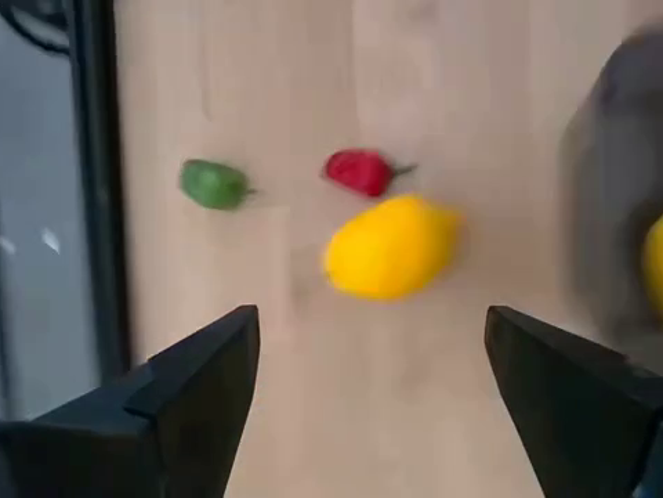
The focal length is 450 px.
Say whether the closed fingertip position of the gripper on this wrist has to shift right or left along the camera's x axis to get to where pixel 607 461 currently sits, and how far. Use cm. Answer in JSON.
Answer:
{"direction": "right", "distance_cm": 3.0}

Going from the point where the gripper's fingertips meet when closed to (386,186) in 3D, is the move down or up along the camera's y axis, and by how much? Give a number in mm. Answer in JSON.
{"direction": "up", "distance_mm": 55}

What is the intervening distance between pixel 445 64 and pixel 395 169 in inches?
2.42

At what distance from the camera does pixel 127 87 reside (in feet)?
0.95

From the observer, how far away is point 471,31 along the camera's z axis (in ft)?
0.77

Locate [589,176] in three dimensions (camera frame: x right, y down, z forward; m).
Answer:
(0.132, -0.037, 0.227)

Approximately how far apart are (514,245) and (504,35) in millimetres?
110

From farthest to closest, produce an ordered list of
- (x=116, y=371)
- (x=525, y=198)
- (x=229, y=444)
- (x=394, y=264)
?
1. (x=116, y=371)
2. (x=525, y=198)
3. (x=394, y=264)
4. (x=229, y=444)

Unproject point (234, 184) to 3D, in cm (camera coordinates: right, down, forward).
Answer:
(-5.7, -3.8, 26.4)

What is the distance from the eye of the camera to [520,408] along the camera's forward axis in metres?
0.09

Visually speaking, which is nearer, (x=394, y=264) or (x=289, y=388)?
(x=394, y=264)

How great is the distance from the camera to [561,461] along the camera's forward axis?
7.8cm

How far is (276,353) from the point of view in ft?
0.92

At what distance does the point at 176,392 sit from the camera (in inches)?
2.49

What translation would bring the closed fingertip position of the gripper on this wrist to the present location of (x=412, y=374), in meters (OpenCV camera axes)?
(0.035, 0.053, 0.150)

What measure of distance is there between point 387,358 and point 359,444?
58 mm

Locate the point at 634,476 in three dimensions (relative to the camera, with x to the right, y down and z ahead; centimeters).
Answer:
(4.3, 3.2, 6.1)

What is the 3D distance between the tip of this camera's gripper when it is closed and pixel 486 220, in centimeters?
15.6

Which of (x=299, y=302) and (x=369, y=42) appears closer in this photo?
(x=369, y=42)

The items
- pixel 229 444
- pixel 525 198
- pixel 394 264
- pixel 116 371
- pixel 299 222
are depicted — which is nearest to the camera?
pixel 229 444

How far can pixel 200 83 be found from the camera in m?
0.28

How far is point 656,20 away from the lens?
21.4cm

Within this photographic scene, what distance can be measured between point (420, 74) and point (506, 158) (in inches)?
2.57

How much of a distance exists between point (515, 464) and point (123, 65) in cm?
33.9

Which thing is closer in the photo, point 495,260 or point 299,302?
point 495,260

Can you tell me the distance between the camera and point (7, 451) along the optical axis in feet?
0.11

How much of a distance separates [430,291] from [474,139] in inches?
3.41
